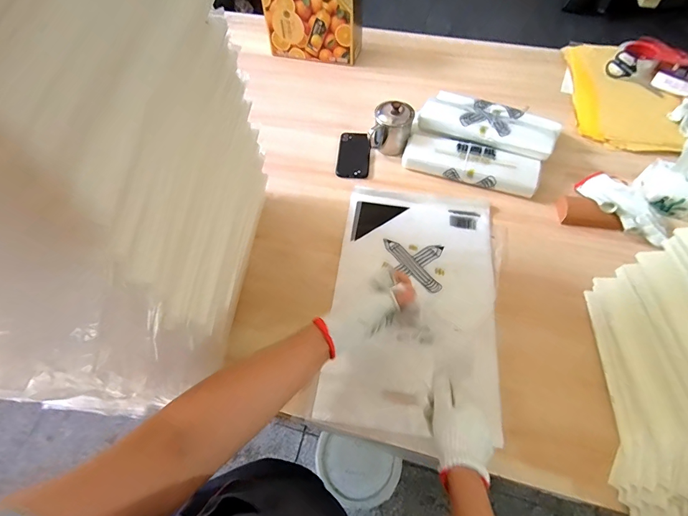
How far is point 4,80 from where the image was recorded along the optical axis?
16.1 centimetres

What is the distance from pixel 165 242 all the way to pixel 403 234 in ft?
1.619

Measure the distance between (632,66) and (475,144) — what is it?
20.42 inches

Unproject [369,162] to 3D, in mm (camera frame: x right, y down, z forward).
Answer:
(61, -226, 822)

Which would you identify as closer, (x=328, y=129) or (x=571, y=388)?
(x=571, y=388)

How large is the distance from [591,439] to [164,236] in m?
0.625

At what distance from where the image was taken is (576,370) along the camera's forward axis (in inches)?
22.26

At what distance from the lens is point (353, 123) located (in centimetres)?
88.9

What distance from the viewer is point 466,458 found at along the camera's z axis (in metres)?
0.398

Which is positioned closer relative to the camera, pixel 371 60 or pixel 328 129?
pixel 328 129

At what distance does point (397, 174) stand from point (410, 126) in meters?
0.112

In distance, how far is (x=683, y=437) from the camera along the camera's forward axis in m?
0.409

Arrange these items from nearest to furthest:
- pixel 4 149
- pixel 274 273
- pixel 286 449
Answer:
pixel 4 149 < pixel 274 273 < pixel 286 449

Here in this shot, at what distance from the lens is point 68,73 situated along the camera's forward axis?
0.667ft

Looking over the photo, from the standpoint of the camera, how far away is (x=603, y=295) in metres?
0.580

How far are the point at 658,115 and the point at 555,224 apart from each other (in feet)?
1.525

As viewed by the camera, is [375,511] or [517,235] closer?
[517,235]

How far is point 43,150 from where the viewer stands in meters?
0.186

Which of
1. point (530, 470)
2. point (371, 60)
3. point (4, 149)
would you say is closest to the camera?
point (4, 149)

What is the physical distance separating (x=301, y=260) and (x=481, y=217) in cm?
38.4

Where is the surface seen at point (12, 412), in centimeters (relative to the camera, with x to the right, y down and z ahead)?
(-115.9, 54.2, 122.1)

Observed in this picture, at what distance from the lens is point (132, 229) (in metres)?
0.256

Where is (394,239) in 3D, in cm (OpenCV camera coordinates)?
(10.3, -3.7, 70.9)
